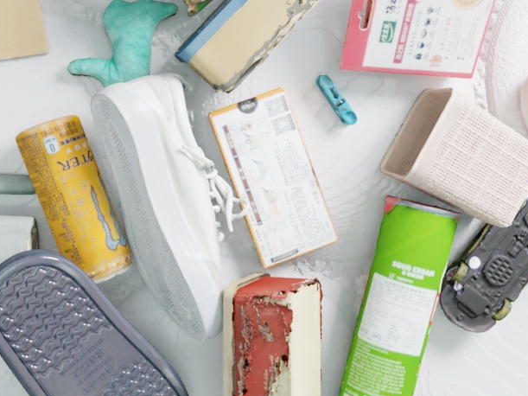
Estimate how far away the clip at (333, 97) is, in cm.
73.9
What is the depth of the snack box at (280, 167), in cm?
73.3
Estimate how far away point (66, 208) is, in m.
0.670
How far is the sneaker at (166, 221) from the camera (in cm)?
70.3
